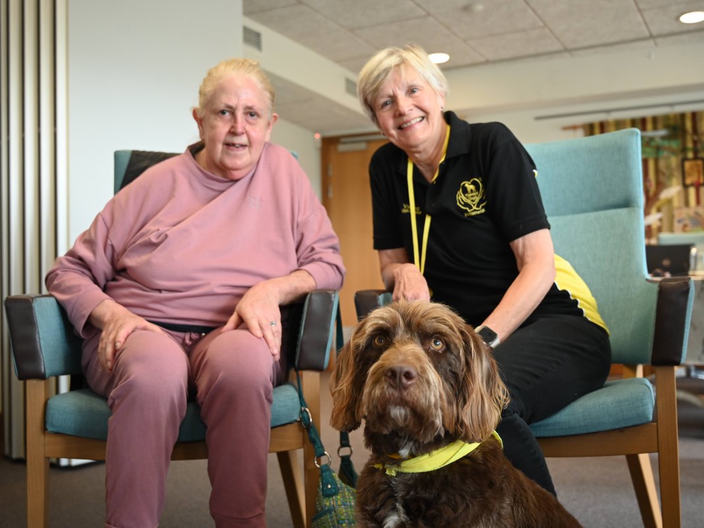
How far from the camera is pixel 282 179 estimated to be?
83.8 inches

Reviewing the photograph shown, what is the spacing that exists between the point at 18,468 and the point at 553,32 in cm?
583

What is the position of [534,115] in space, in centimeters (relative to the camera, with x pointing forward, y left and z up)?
(840, -216, 176)

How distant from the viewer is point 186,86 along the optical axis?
14.1 feet

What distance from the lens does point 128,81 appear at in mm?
3882

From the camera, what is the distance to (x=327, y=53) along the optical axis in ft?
23.5

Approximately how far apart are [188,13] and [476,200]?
3070 mm

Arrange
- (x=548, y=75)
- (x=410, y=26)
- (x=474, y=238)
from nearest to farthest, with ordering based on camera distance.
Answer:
(x=474, y=238) → (x=410, y=26) → (x=548, y=75)

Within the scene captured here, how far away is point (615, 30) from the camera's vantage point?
674cm

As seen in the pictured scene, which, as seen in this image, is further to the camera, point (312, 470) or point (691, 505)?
point (691, 505)

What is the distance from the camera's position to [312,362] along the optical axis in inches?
73.4

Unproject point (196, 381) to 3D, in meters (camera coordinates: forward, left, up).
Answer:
(1.74, 0.38, -0.29)

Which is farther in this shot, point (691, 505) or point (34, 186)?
point (34, 186)

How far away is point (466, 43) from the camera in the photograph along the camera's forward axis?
7.08 meters

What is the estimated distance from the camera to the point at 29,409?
1776 millimetres

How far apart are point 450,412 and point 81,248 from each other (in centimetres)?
128

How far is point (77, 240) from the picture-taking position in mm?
2098

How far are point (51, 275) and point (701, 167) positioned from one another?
25.2ft

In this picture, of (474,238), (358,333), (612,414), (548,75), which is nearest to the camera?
(358,333)

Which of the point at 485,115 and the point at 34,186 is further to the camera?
the point at 485,115

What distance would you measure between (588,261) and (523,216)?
56cm

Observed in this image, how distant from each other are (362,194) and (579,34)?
325 cm

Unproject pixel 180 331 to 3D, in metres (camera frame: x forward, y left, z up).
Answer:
(1.93, 0.46, -0.18)
